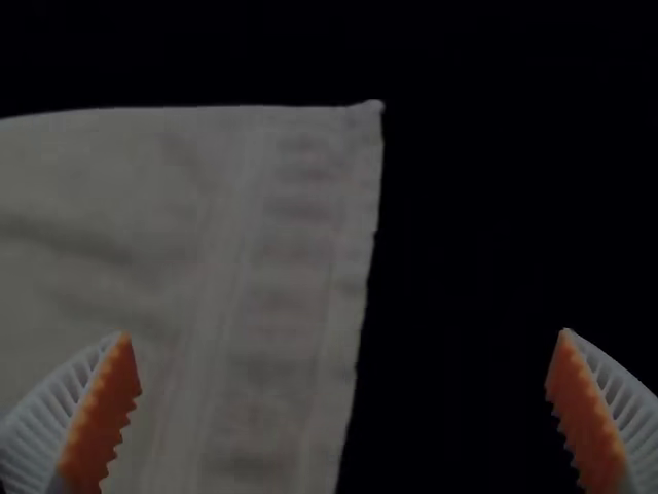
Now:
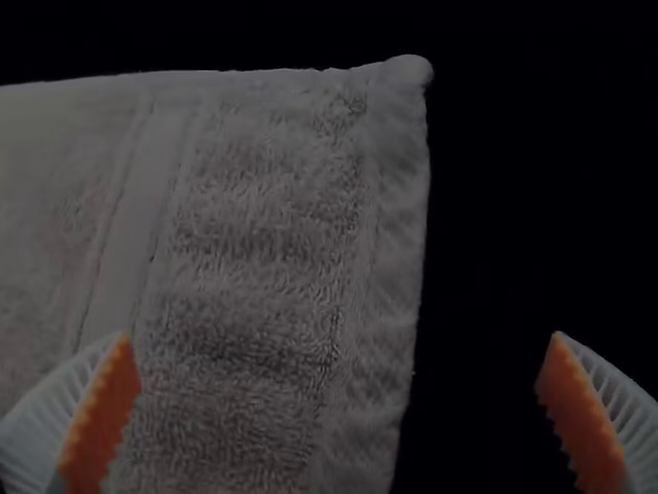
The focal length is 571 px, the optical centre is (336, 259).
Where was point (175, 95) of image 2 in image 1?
[258, 118]
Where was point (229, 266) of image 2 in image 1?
[294, 186]
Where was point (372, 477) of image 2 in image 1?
[360, 260]
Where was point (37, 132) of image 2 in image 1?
[172, 133]
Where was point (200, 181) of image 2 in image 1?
[277, 154]
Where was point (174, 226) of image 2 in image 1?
[265, 173]
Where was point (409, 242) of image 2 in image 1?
[372, 174]
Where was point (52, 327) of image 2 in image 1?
[198, 219]
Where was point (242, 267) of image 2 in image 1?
[299, 186]
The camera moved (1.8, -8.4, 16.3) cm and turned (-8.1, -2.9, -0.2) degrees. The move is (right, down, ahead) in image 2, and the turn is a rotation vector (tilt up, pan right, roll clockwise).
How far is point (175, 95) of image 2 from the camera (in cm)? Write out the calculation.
In image 1: (258, 118)
Lens distortion: too large to triangulate
Estimated depth ≈ 16.1 cm
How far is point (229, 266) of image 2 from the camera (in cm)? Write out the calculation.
In image 1: (294, 186)
Lens distortion: small
Corrected for the turn = (294, 186) rotated by (8.1, 2.9, 0.2) degrees = (323, 102)
Disparity in y = 102 - 266 = -164 px
Pixels from centre = 102 - 259 = -157 px
Depth = (focal length · move down - pixels from centre · move ahead) / disparity = (571 · (-8.4) - (-157) · 16.3) / (-164) = (-4796.4 - (-2559.1)) / (-164) = -2237.3 / (-164) = 13.6 cm
